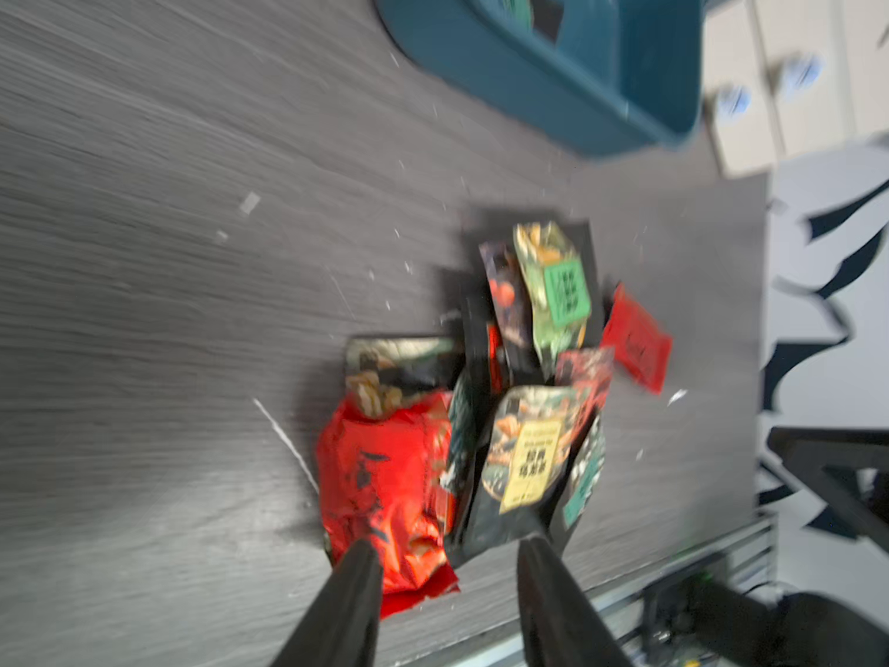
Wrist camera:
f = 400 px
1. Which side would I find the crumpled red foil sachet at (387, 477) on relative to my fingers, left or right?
Left
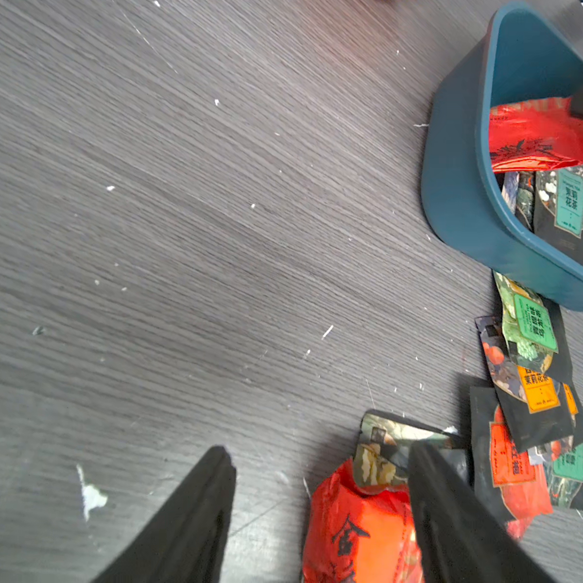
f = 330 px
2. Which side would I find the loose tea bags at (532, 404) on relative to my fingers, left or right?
Right
